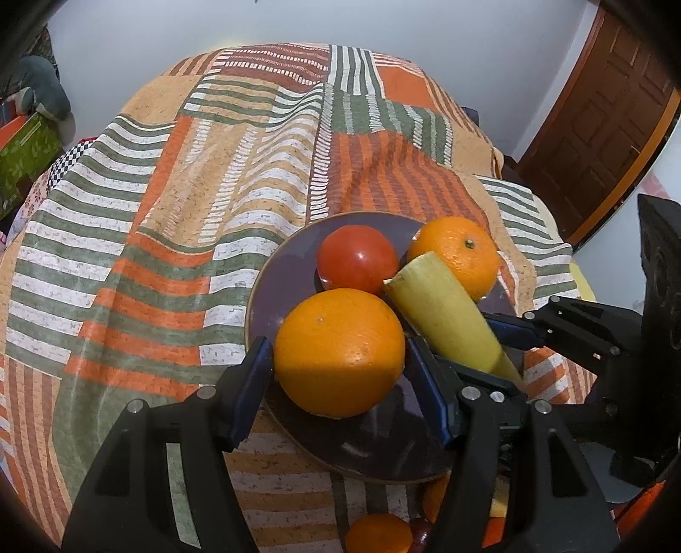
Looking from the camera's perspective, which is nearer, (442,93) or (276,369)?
(276,369)

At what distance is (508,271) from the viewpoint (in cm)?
20.5

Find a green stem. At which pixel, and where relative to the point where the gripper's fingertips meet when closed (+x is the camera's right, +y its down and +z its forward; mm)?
(470, 244), offset (81, -53, 20)

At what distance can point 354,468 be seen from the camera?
0.10 meters

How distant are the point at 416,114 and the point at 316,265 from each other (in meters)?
0.32

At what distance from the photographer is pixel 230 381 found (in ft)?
0.26

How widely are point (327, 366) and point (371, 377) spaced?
1.8 centimetres

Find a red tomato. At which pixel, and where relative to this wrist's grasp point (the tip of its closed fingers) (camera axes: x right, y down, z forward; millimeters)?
(358, 260), offset (9, -43, 11)

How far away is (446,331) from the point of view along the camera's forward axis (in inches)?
4.76

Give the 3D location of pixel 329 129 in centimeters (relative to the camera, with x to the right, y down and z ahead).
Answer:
(-1.4, -17.3, 27.8)

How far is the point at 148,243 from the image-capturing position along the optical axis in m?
0.15

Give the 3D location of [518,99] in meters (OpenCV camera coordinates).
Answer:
(1.215, -1.204, 1.187)

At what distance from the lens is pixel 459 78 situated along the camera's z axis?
1052 millimetres

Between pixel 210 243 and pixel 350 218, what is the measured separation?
10.8 cm

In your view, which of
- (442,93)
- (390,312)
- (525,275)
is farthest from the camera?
(442,93)

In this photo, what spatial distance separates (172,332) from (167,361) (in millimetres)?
21

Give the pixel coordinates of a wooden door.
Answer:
(596, 128)

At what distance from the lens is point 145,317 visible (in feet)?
0.45

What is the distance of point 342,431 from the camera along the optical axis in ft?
0.38

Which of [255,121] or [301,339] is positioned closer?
[301,339]

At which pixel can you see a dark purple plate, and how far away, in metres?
[264,298], 0.147 metres
